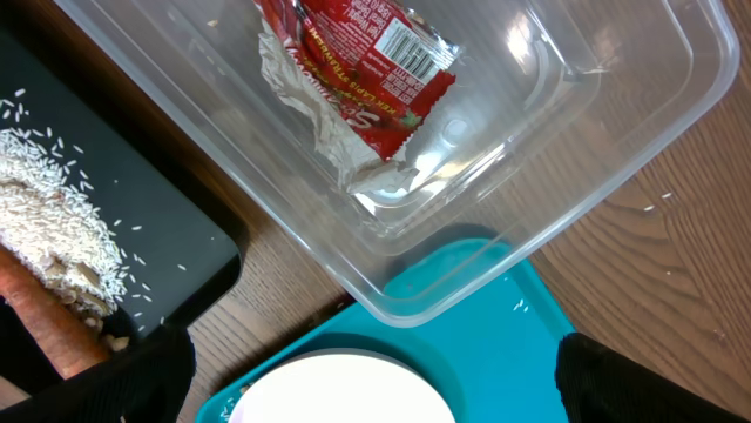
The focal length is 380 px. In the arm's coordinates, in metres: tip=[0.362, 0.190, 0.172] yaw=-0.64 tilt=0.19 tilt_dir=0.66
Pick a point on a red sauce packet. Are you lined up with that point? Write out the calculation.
Red sauce packet: pixel (376, 65)
Going straight down, the gripper lands at: (363, 192)
Gap right in the image ~ 0.005 m
Gap up in the image ~ 0.077 m
Image right, in the arm's axes = (cos(yaw), sin(yaw)) = (cos(-0.64), sin(-0.64)) = (0.802, -0.597)
Image up, in the arm's axes = (-sin(yaw), cos(yaw)) = (0.597, 0.802)
Move = gap right * image right + gap up * image up = 0.005 * (0.802, -0.597) + 0.077 * (0.597, 0.802) = (0.050, 0.059) m
Goal = tip + move = (0.362, 0.190) + (0.050, 0.059) = (0.412, 0.249) m
Distance to move = sqrt(0.050**2 + 0.059**2) = 0.077 m
Lined up (within 0.02 m)? 0.077 >= 0.02, so no
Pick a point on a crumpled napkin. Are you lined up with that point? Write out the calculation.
Crumpled napkin: pixel (308, 100)
Going straight down, the gripper lands at: (363, 192)
Gap right in the image ~ -0.033 m
Gap up in the image ~ 0.061 m
Image right, in the arm's axes = (cos(yaw), sin(yaw)) = (cos(-0.64), sin(-0.64)) = (0.802, -0.597)
Image up, in the arm's axes = (-sin(yaw), cos(yaw)) = (0.597, 0.802)
Move = gap right * image right + gap up * image up = -0.033 * (0.802, -0.597) + 0.061 * (0.597, 0.802) = (0.010, 0.069) m
Goal = tip + move = (0.362, 0.190) + (0.010, 0.069) = (0.372, 0.259) m
Distance to move = sqrt(0.010**2 + 0.069**2) = 0.070 m
Lined up (within 0.02 m)? 0.070 >= 0.02, so no
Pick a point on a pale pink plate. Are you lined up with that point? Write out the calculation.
Pale pink plate: pixel (351, 397)
Going straight down, the gripper lands at: (363, 192)
Gap right in the image ~ -0.011 m
Gap up in the image ~ -0.169 m
Image right, in the arm's axes = (cos(yaw), sin(yaw)) = (cos(-0.64), sin(-0.64)) = (0.802, -0.597)
Image up, in the arm's axes = (-sin(yaw), cos(yaw)) = (0.597, 0.802)
Move = gap right * image right + gap up * image up = -0.011 * (0.802, -0.597) + (-0.169) * (0.597, 0.802) = (-0.110, -0.129) m
Goal = tip + move = (0.362, 0.190) + (-0.110, -0.129) = (0.252, 0.061) m
Distance to move = sqrt((-0.110)**2 + (-0.129)**2) = 0.170 m
Lined up (within 0.02 m)? 0.170 >= 0.02, so no
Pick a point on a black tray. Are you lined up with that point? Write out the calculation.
Black tray: pixel (176, 235)
Going straight down, the gripper lands at: (363, 192)
Gap right in the image ~ -0.133 m
Gap up in the image ~ -0.031 m
Image right, in the arm's axes = (cos(yaw), sin(yaw)) = (cos(-0.64), sin(-0.64)) = (0.802, -0.597)
Image up, in the arm's axes = (-sin(yaw), cos(yaw)) = (0.597, 0.802)
Move = gap right * image right + gap up * image up = -0.133 * (0.802, -0.597) + (-0.031) * (0.597, 0.802) = (-0.125, 0.055) m
Goal = tip + move = (0.362, 0.190) + (-0.125, 0.055) = (0.237, 0.245) m
Distance to move = sqrt((-0.125)**2 + 0.055**2) = 0.137 m
Lined up (within 0.02 m)? 0.137 >= 0.02, so no
